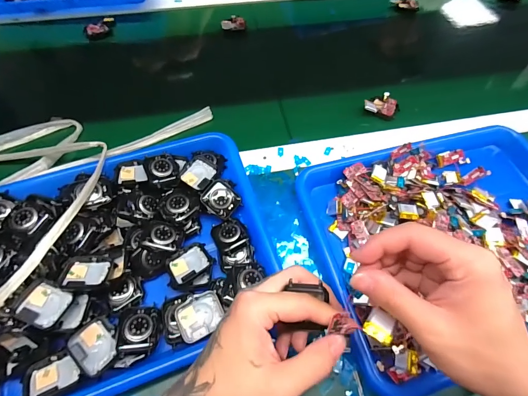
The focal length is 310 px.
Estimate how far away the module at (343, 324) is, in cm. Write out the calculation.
Edges: (327, 328), (360, 328)
Physical size ~ 2.4 cm
Size in the image = 360 - 327 = 33 px
Depth = focal length * physical size / size in the image = 310 * 2.4 / 33 = 22.5 cm
